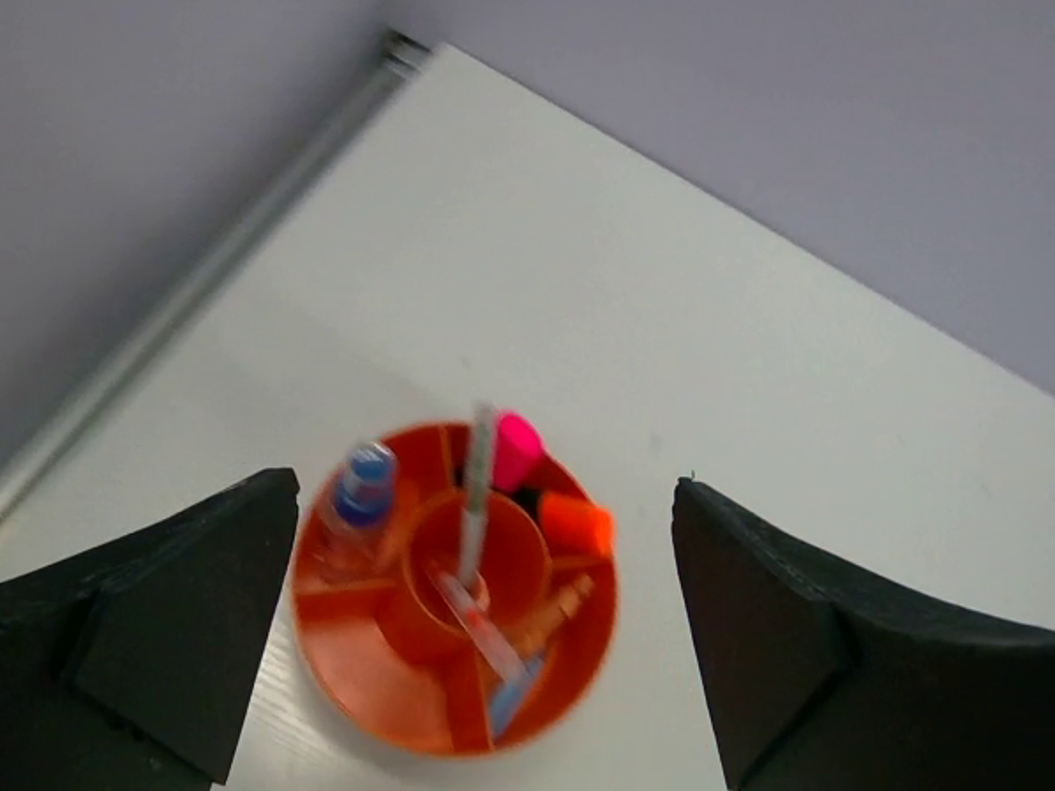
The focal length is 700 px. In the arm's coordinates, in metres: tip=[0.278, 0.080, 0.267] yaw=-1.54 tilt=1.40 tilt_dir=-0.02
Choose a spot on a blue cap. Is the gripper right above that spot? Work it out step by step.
Blue cap: pixel (364, 493)
Spot straight below the gripper: (355, 663)
Error right in the picture ≈ -0.015 m
Error up in the picture ≈ 0.043 m
Picture right, in the arm's axes = (cos(yaw), sin(yaw)) = (cos(-1.54), sin(-1.54)) = (0.031, -1.000)
Picture up, in the arm's axes = (-sin(yaw), cos(yaw)) = (1.000, 0.031)
Move = error right · picture right + error up · picture up = -0.015 · (0.031, -1.000) + 0.043 · (1.000, 0.031) = (0.043, 0.016) m
New position = tip + move = (0.278, 0.080) + (0.043, 0.016) = (0.321, 0.096) m
Length of the move = √(0.043² + 0.016²) = 0.046 m
Lined up (within 0.02 m)? 0.046 ≥ 0.02, so no
